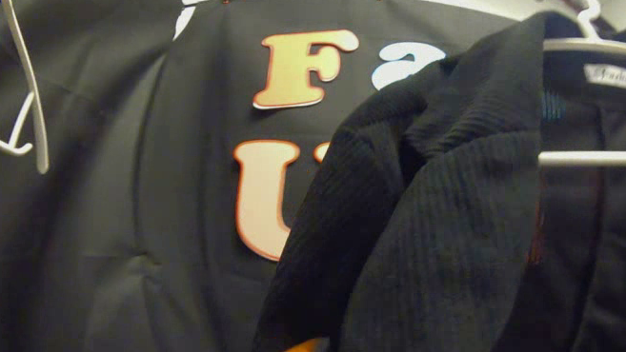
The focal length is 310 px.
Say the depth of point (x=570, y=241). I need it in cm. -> 12.8 cm
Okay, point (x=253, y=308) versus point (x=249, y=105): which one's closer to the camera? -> Point (x=253, y=308)
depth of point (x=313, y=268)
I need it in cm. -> 13.6 cm
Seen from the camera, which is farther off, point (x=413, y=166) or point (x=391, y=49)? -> Point (x=391, y=49)
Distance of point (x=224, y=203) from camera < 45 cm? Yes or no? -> No
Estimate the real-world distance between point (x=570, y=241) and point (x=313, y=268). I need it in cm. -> 15.1 cm
